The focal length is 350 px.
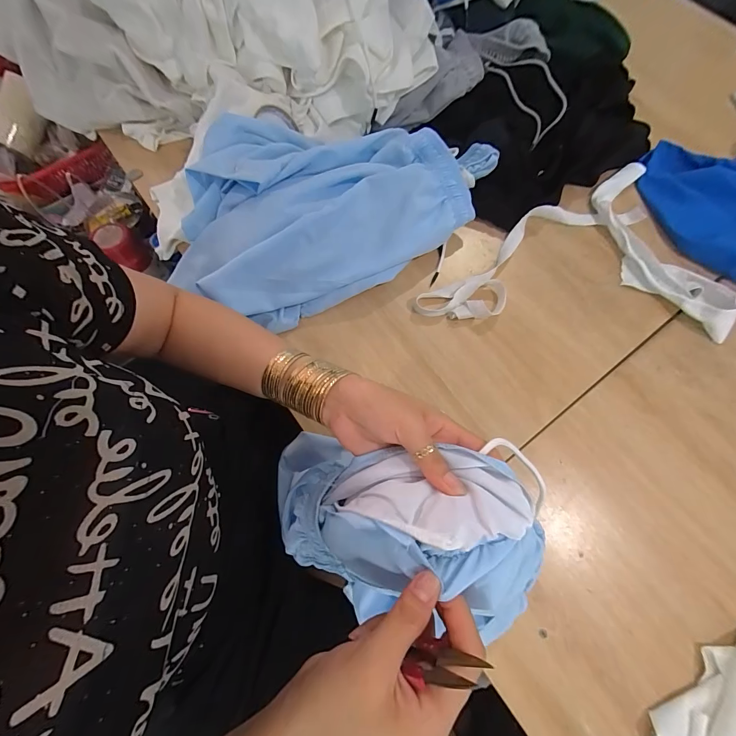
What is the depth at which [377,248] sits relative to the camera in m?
0.450

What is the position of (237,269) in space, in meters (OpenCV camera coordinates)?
(-0.158, -0.119, 0.419)

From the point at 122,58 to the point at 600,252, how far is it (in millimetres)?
784

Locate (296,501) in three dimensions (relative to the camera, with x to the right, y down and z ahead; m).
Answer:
(-0.073, 0.136, 0.352)

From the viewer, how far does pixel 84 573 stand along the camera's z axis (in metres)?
0.170

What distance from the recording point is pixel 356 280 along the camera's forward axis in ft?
1.514

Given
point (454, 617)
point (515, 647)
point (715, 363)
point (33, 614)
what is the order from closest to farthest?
point (33, 614), point (454, 617), point (515, 647), point (715, 363)

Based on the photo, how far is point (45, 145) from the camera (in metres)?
0.881

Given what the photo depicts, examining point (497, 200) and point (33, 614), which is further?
point (497, 200)

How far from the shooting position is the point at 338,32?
48.7 cm

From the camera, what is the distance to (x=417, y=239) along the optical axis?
18.40 inches

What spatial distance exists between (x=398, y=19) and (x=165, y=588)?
28.80 inches

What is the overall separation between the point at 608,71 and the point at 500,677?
0.864 m

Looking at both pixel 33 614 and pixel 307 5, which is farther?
pixel 307 5

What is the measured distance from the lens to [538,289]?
0.502 m

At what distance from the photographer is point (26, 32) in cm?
56.4

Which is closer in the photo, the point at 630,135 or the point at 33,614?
the point at 33,614

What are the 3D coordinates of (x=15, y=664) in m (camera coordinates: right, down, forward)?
(-0.148, 0.125, 0.145)

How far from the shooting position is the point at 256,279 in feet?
1.415

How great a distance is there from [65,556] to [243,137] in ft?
1.695

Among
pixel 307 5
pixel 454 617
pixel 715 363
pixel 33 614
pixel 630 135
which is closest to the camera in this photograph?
pixel 33 614

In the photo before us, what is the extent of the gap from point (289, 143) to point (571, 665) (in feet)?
2.344

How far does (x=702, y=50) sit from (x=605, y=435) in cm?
82.4
